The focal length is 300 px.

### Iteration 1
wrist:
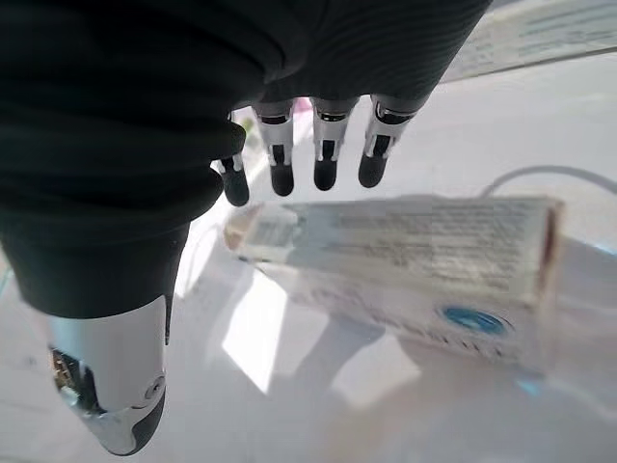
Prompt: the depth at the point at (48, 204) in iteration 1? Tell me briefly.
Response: Roughly 1.8 in from the viewpoint.

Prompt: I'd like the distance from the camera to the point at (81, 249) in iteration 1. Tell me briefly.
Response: Looks like 2.0 in.


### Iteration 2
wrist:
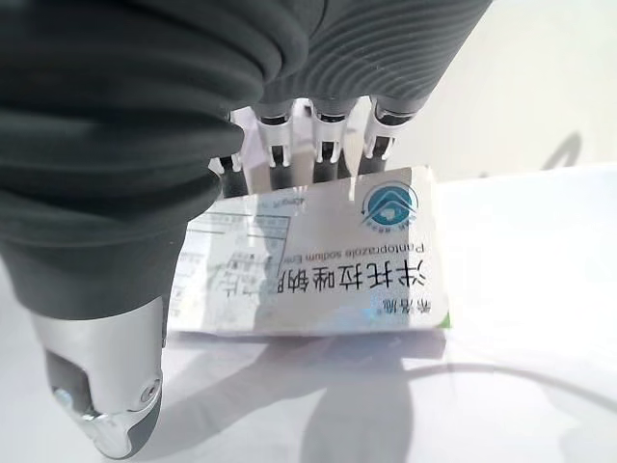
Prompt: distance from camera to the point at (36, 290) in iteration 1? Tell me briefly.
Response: I'd estimate 2.1 in.

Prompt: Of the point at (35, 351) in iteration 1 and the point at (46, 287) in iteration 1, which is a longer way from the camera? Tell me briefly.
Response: The point at (35, 351) in iteration 1 sits farther back.

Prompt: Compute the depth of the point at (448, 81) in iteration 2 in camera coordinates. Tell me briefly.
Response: The point at (448, 81) in iteration 2 sits about 15.8 in away.

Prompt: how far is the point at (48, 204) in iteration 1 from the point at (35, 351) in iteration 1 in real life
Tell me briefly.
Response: I'd say 25.8 in.

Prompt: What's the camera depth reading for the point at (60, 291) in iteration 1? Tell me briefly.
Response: 2.1 in.

